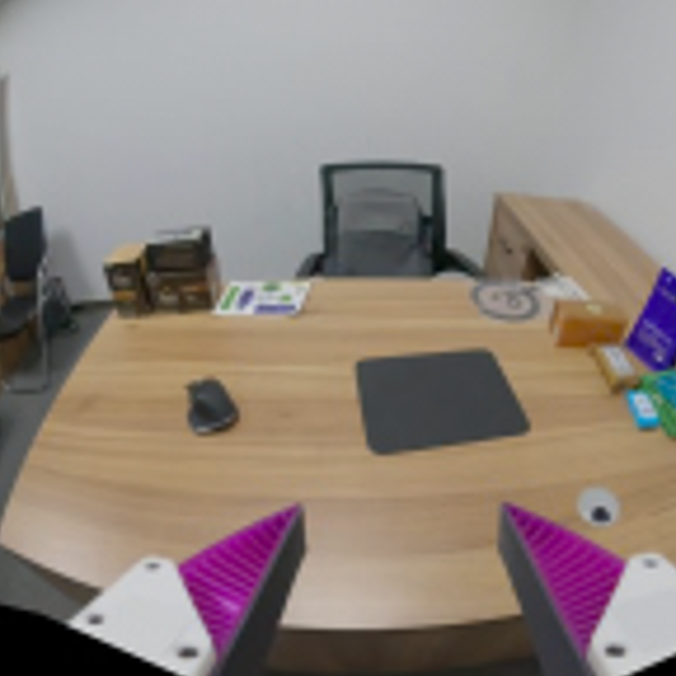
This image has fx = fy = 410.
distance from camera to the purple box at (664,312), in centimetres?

Approximately 62.8 centimetres.

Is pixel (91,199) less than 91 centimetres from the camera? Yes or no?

No.

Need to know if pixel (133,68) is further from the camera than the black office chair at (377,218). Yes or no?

Yes.

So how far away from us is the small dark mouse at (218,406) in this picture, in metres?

Approximately 0.612 metres.

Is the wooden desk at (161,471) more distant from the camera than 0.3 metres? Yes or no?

Yes.

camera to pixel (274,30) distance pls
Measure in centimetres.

Approximately 145.9 centimetres.

